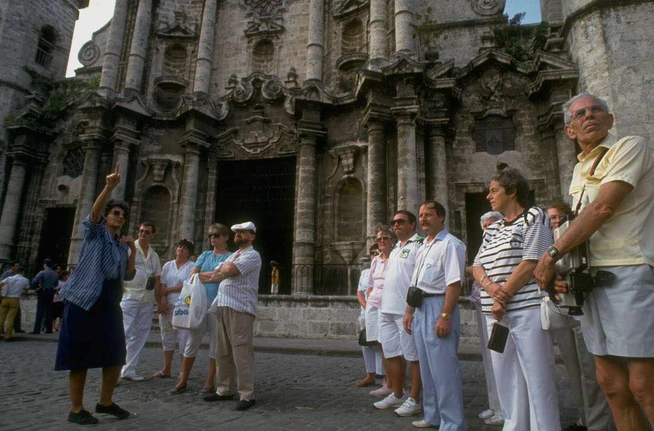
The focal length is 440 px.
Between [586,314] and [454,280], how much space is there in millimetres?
1188

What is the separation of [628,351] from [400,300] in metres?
2.45

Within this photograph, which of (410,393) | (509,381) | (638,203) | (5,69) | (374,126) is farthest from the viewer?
(5,69)

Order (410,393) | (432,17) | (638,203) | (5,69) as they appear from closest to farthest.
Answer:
(638,203), (410,393), (432,17), (5,69)

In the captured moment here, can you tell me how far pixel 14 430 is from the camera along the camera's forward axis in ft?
11.4

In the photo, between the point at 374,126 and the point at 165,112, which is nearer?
the point at 374,126

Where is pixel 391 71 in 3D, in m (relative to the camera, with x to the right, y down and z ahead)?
(1.89, -4.20, 12.61)

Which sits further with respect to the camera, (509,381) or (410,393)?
(410,393)

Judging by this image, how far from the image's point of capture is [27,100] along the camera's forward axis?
19.2m

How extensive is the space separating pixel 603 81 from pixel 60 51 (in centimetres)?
2349

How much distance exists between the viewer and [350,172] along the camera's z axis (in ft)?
46.0

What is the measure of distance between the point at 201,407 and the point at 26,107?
18424 mm

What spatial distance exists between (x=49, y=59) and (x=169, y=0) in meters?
7.18

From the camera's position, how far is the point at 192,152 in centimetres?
1570

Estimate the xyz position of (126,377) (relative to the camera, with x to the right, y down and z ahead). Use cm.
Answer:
(-262, 212, 579)

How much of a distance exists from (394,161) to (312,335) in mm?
5549

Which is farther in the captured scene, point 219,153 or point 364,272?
point 219,153

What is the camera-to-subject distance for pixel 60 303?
13.0m

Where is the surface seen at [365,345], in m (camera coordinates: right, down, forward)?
(0.51, 1.73, 5.77)

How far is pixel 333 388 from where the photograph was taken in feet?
17.7

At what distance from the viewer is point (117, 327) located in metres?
4.09

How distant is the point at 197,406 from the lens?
4367mm

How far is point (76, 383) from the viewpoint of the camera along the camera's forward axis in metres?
3.78
